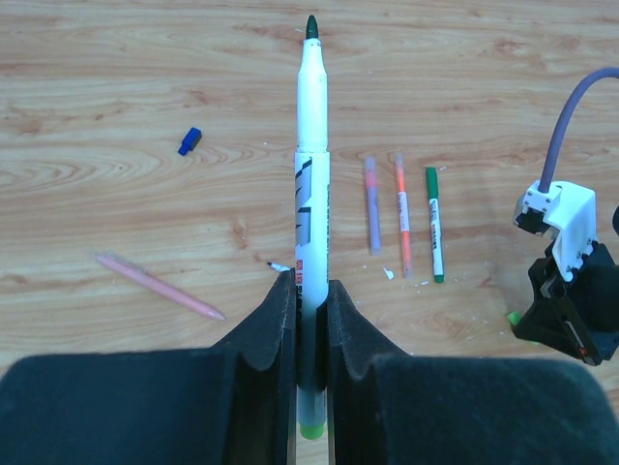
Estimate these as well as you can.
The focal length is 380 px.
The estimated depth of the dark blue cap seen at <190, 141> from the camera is 0.418 m.
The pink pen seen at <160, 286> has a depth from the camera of 0.368 m.
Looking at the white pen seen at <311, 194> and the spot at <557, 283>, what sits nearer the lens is the white pen seen at <311, 194>.
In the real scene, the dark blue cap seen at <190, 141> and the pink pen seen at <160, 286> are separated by 0.162 m, point to point.
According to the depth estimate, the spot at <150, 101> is 0.439 m from the camera.
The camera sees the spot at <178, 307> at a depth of 0.371 m.
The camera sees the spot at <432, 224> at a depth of 0.439 m.
